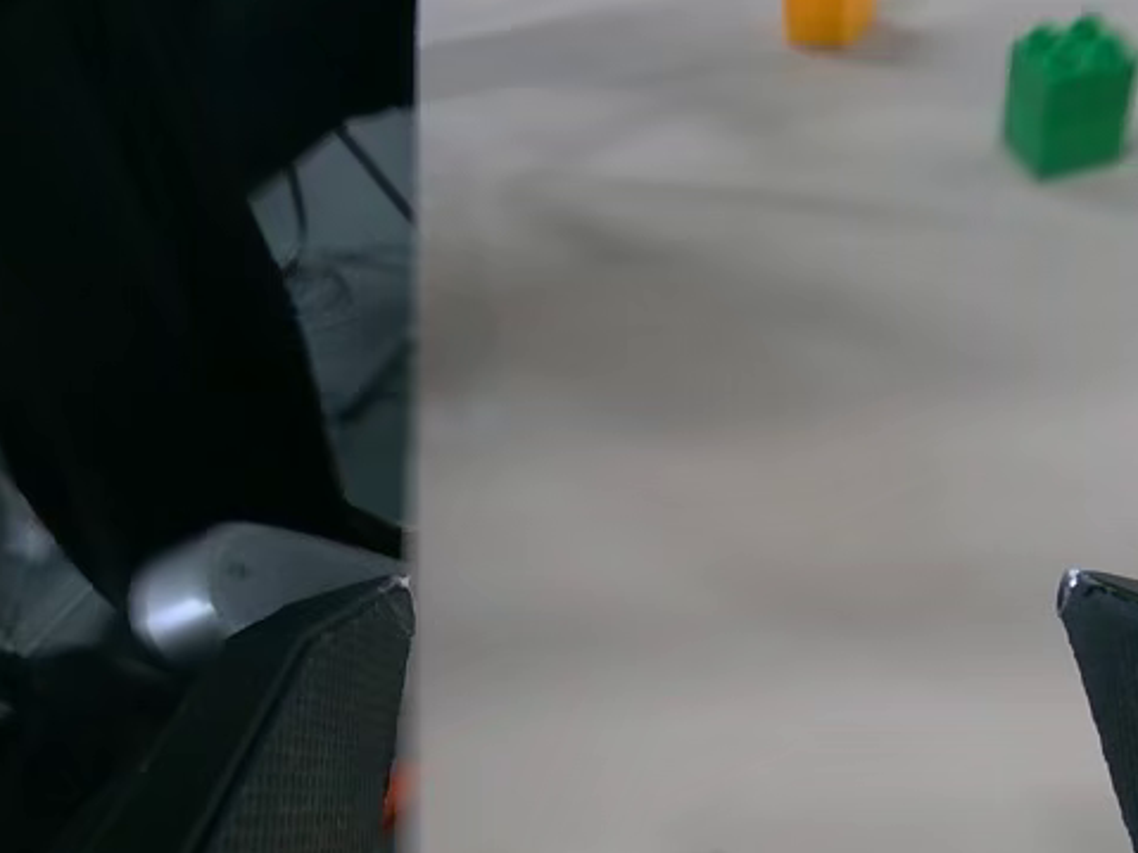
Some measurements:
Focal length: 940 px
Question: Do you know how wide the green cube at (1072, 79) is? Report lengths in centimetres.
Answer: 3.7 centimetres

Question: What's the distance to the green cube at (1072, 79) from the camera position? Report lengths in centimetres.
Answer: 28.6 centimetres

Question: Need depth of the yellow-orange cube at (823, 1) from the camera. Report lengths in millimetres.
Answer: 383 millimetres

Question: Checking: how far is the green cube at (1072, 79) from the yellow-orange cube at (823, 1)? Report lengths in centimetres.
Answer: 13.7 centimetres

